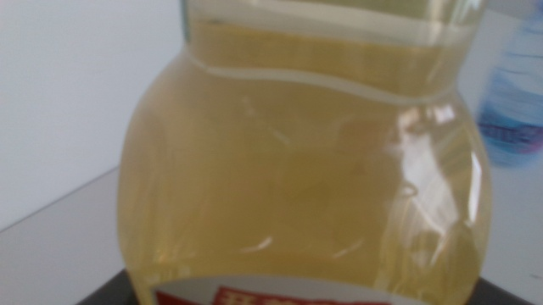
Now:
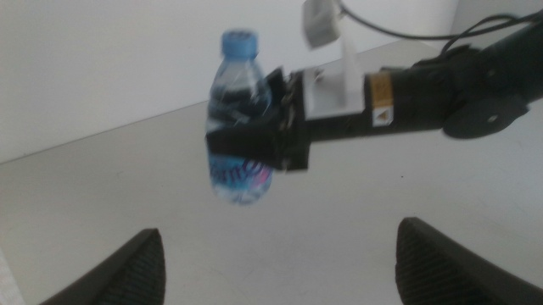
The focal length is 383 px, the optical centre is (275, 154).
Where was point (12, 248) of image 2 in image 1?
out of view
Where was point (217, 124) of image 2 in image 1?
moved
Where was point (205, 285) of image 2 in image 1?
out of view
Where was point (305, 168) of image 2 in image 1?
moved
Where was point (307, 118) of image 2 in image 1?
moved
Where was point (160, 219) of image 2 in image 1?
out of view
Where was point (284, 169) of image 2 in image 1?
moved
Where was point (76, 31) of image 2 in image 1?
out of view
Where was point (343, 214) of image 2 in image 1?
out of view
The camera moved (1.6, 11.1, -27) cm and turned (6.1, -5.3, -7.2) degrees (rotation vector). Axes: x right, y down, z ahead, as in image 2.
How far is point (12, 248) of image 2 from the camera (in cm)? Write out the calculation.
Same point in image 1: out of view, so can't triangulate
Depth ≈ 47.3 cm
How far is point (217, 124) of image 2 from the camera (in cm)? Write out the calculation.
Same point in image 1: it moved, so can't triangulate
Depth ≈ 34.2 cm
